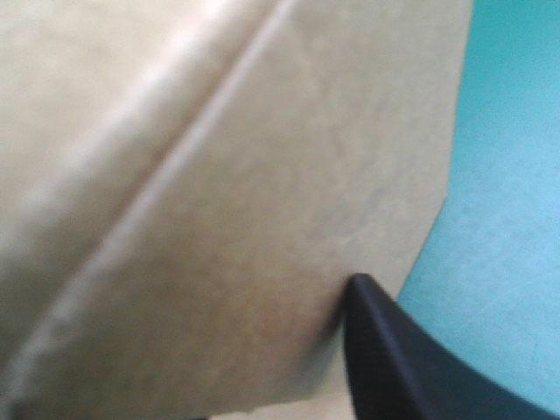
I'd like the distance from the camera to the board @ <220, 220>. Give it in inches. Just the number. 2.1
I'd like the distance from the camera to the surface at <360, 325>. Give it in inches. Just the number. 3.9
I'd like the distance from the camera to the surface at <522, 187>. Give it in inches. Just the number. 8.1
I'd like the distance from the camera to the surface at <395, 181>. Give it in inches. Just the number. 4.4
